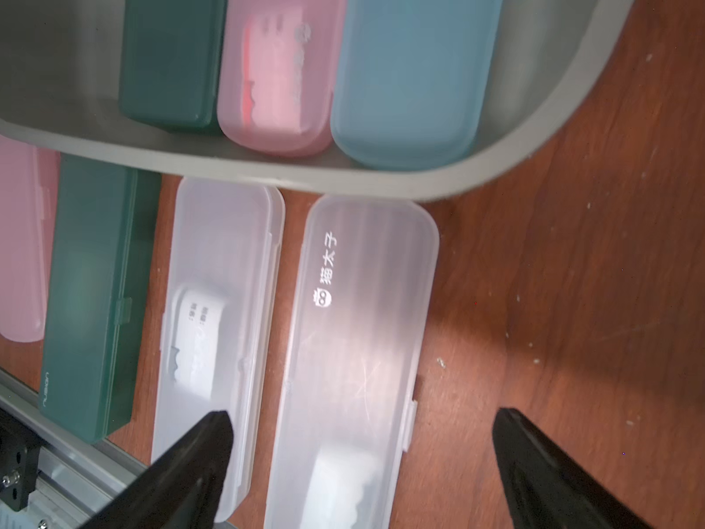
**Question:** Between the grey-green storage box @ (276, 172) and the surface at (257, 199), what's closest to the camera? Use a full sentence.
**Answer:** Depth-wise, of the grey-green storage box @ (276, 172) and the surface at (257, 199), the nearer is the grey-green storage box @ (276, 172).

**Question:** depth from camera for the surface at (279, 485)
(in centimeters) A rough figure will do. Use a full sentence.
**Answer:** From the viewpoint of this photo, the surface at (279, 485) is 20 cm away.

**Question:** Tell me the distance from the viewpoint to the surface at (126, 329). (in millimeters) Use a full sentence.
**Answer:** In this image, the depth of the surface at (126, 329) is roughly 232 mm.

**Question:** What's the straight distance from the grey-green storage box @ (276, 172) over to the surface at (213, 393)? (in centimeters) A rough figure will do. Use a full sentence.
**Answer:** In the real scene, the grey-green storage box @ (276, 172) and the surface at (213, 393) are separated by 15 cm, point to point.

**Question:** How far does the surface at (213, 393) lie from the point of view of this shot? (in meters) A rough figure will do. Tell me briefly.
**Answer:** The depth of the surface at (213, 393) is 0.20 m.

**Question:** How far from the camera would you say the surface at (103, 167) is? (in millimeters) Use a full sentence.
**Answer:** In this image, the depth of the surface at (103, 167) is roughly 211 mm.

